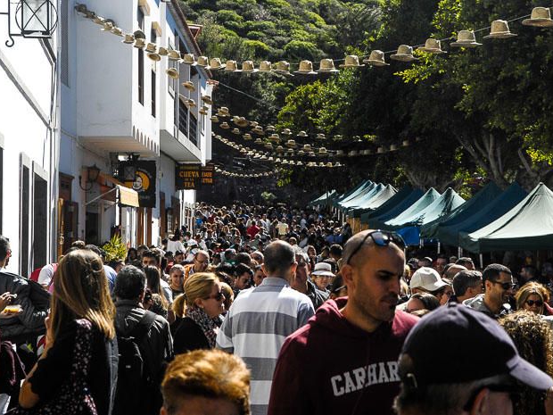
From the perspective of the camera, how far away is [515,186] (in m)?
18.8

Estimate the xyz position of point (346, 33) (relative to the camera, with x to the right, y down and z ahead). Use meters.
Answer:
(5.28, -13.11, 78.01)

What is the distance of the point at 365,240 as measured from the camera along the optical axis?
4.32 m

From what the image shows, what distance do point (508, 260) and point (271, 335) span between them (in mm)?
15857

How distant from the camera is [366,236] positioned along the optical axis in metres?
4.35

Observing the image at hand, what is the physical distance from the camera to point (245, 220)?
52.3 m

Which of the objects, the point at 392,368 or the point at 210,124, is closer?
the point at 392,368

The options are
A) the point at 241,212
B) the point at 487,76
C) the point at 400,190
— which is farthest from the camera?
the point at 241,212

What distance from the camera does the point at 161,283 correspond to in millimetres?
11335

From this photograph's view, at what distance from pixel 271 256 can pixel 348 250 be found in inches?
89.4

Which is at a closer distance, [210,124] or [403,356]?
[403,356]

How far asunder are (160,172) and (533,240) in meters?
21.0

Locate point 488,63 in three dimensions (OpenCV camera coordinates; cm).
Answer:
(487, -330, 2376)

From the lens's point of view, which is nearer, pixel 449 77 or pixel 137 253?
pixel 137 253

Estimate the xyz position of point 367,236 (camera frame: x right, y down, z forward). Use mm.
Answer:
(380, 123, 4340)

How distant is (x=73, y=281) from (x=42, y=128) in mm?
12196

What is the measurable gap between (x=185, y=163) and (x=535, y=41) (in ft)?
69.8

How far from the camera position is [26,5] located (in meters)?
13.1

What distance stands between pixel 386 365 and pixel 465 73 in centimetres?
2245

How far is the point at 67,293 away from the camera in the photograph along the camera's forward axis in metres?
5.07

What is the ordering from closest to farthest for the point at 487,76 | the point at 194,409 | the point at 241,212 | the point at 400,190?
1. the point at 194,409
2. the point at 487,76
3. the point at 400,190
4. the point at 241,212

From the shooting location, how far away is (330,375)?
4.10 meters

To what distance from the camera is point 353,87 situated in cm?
4531
